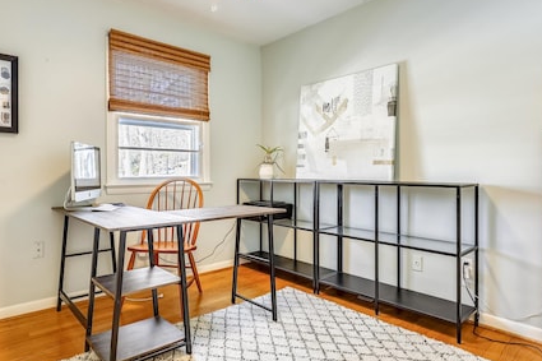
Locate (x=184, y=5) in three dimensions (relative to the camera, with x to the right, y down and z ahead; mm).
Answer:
(-748, -1487, 2886)

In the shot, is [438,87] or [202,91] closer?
[438,87]

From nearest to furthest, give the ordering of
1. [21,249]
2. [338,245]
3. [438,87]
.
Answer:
[21,249] → [438,87] → [338,245]

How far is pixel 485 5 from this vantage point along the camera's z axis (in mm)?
2465

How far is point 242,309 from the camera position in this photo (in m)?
2.56

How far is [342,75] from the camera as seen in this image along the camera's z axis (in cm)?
320

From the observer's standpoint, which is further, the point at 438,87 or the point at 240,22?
the point at 240,22

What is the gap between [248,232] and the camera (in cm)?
384

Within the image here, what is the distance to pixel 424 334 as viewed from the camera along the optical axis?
2.36m

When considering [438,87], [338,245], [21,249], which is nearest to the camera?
[21,249]

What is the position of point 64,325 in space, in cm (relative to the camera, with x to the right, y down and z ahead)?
(-136, 96, 217)

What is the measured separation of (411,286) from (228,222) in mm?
1749

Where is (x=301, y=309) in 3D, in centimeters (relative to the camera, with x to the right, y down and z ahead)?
(20, 93, 263)

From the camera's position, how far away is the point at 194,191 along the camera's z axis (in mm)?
3263

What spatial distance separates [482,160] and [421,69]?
78 cm

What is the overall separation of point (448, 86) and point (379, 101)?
0.48 metres

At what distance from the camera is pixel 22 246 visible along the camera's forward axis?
228cm

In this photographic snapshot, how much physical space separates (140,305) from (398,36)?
285 cm

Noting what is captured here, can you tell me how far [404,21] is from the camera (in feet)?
9.27

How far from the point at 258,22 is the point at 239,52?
502 mm

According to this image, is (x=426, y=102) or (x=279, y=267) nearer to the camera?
(x=426, y=102)

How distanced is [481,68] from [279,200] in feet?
6.61

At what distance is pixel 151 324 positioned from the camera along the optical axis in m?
2.02
